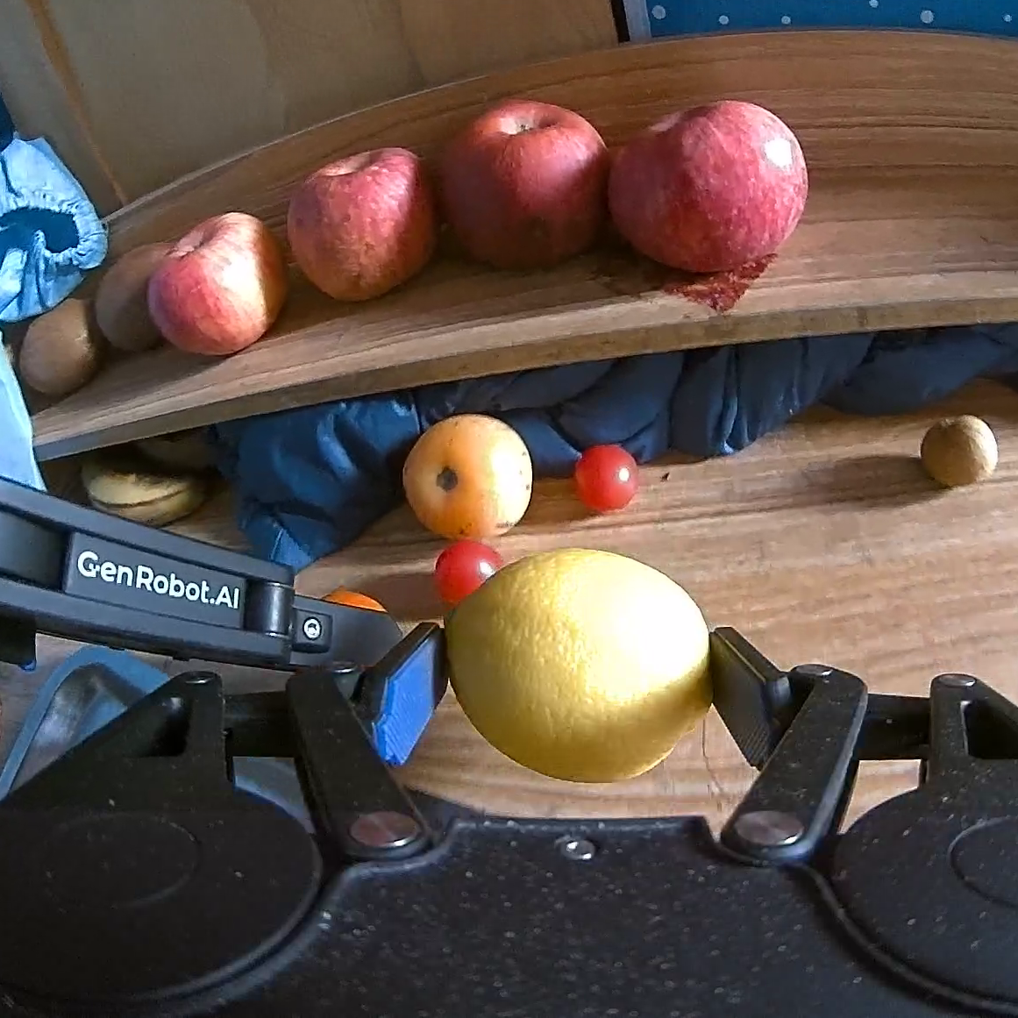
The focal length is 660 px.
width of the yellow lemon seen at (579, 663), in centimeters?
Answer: I'd say 5.1 centimeters.
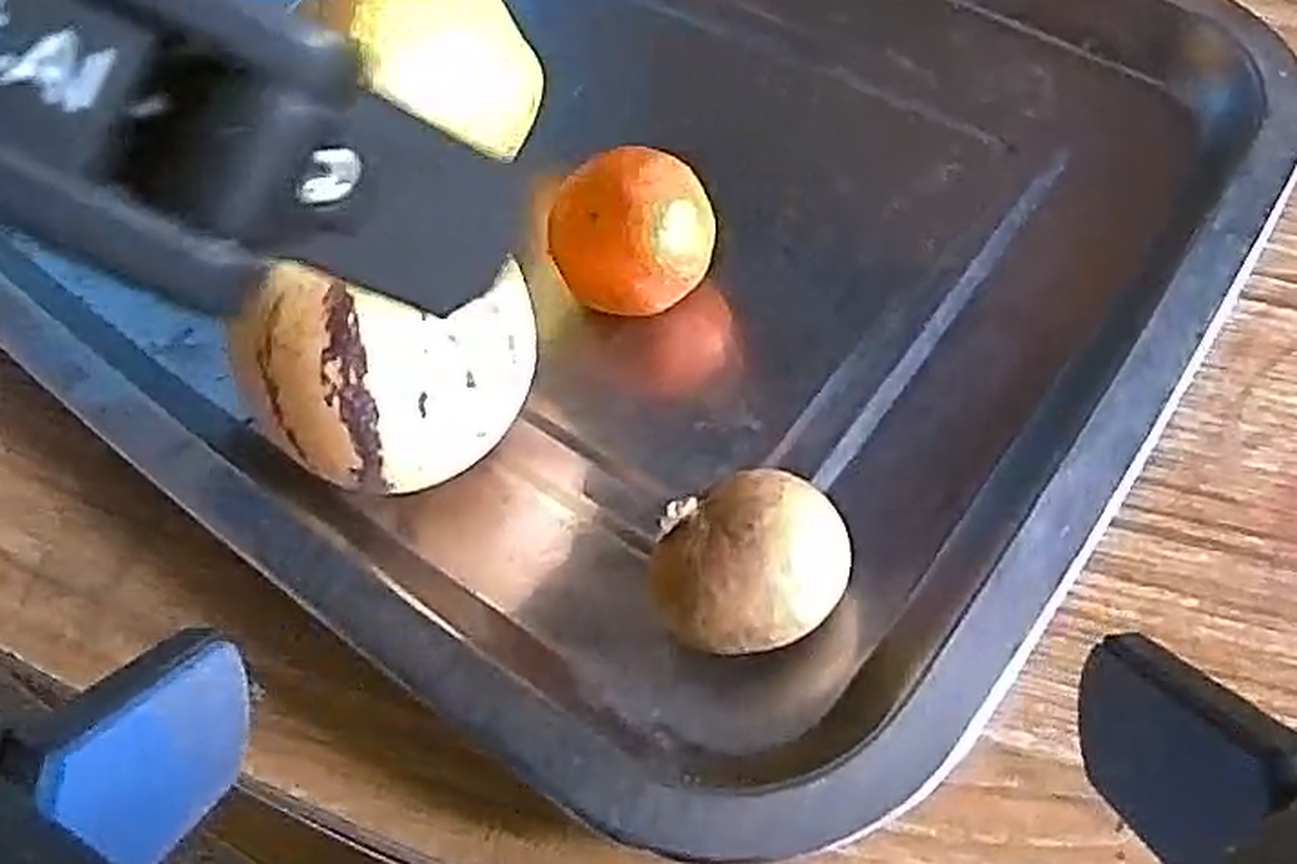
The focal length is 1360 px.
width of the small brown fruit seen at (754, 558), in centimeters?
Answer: I'd say 2.9 centimeters.
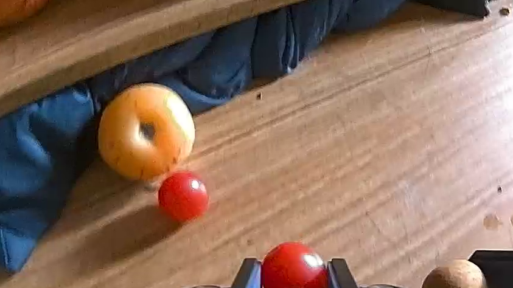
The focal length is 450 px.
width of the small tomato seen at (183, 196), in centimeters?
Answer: I'd say 2.4 centimeters.
